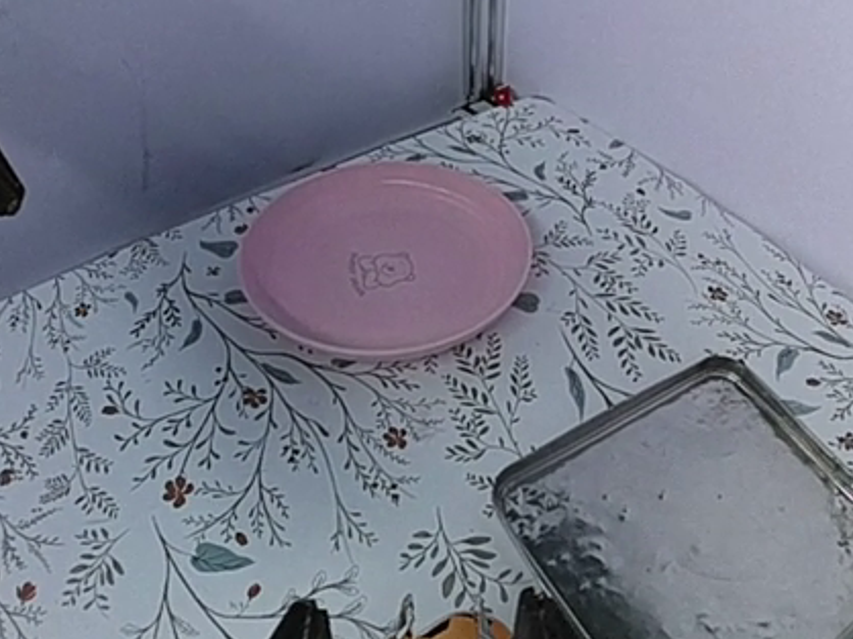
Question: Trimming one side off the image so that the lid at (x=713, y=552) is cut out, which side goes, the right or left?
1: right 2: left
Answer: 1

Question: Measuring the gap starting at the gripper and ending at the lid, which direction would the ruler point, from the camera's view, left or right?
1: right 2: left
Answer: 1

